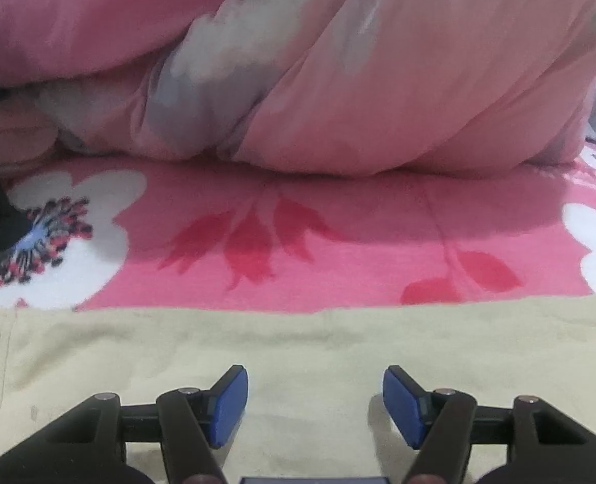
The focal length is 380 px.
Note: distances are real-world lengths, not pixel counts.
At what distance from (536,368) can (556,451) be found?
133 mm

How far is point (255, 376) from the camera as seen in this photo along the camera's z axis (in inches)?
6.43

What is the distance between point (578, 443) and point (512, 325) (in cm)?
14.2

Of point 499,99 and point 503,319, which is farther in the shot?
point 499,99

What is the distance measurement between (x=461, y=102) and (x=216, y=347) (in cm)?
23.5

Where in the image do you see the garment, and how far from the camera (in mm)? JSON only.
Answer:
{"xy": [312, 344], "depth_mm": 182}

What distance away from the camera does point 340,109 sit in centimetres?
25.1

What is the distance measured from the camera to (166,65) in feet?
0.869

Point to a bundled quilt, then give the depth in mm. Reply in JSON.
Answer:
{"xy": [312, 63], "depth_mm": 230}

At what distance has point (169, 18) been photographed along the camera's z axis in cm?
23.4

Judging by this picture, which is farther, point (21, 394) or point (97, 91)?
point (97, 91)

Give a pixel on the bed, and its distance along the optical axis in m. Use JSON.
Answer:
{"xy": [363, 221], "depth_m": 0.301}

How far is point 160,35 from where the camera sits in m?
0.250

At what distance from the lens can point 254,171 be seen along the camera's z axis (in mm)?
364

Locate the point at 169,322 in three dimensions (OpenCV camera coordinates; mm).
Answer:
(-65, 39, 181)

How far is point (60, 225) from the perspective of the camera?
0.943ft

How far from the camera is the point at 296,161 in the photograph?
0.310 metres

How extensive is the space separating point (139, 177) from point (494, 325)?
338 mm

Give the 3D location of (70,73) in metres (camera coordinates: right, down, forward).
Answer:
(-0.208, -0.160, 0.279)
